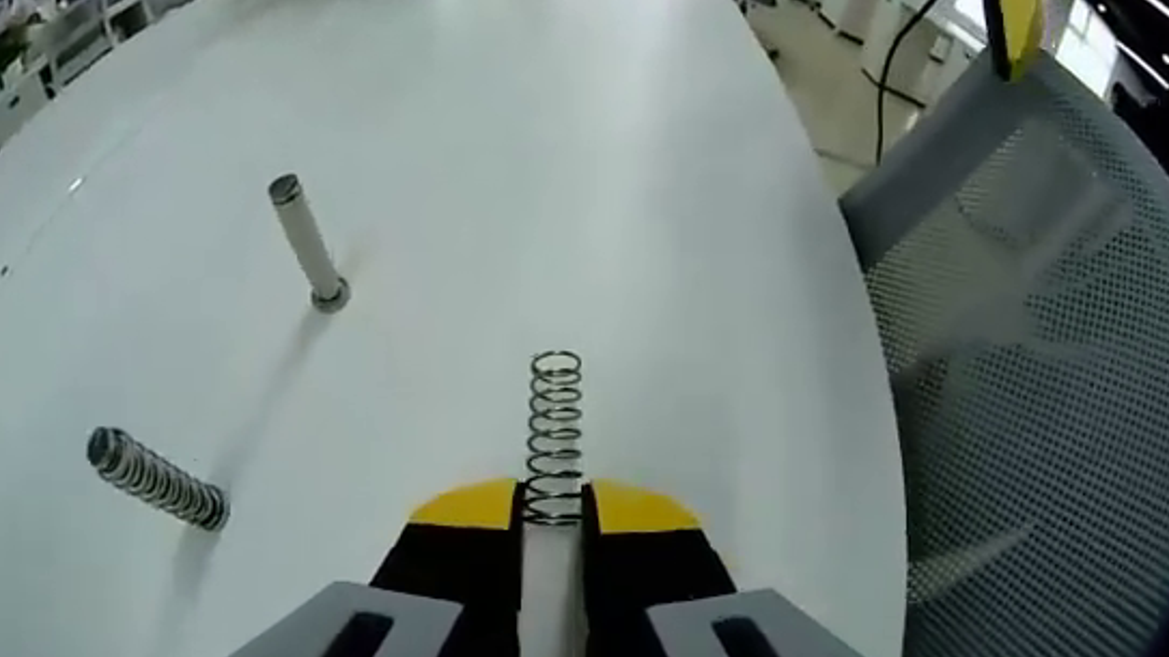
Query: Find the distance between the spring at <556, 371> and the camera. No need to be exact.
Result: 6 inches
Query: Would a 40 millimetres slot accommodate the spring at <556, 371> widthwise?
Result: yes
